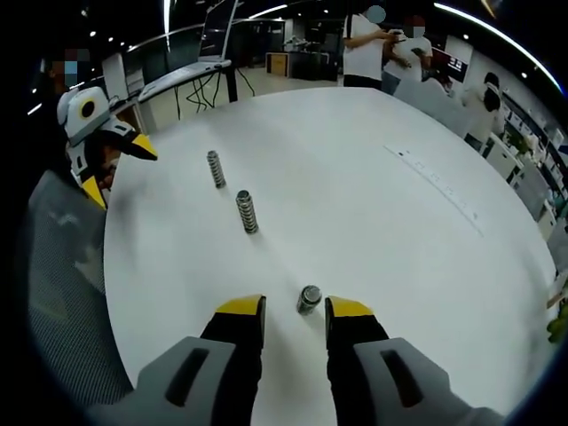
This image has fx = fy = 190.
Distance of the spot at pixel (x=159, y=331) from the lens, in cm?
approx. 13.5 centimeters
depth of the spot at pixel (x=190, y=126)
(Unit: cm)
approx. 41.3 centimeters
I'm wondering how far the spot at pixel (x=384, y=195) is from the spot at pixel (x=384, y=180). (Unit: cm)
approx. 3.9 centimeters
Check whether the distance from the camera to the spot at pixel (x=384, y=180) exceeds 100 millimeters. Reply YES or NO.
YES
